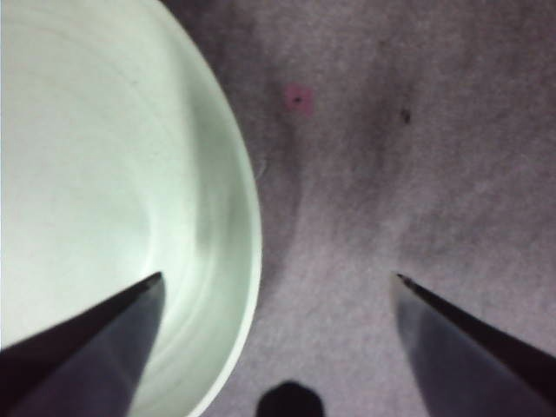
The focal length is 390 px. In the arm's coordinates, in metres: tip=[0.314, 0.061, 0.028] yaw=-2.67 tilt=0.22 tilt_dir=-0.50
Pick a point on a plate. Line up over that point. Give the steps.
Plate: pixel (128, 182)
Going straight down, the gripper lands at: (291, 262)
Error right in the image: about -0.064 m
Error up in the image: about 0.030 m
Image right, in the arm's axes = (cos(yaw), sin(yaw)) = (cos(-2.67), sin(-2.67)) = (-0.891, -0.454)
Image up, in the arm's axes = (-sin(yaw), cos(yaw)) = (0.454, -0.891)
Move = error right * image right + error up * image up = -0.064 * (-0.891, -0.454) + 0.030 * (0.454, -0.891) = (0.071, 0.002) m
Goal = tip + move = (0.314, 0.061) + (0.071, 0.002) = (0.385, 0.063) m
Length of the move = sqrt(0.071^2 + 0.002^2) = 0.071 m
Lined up before moving (within 0.02 m)? 0.071 >= 0.02, so no
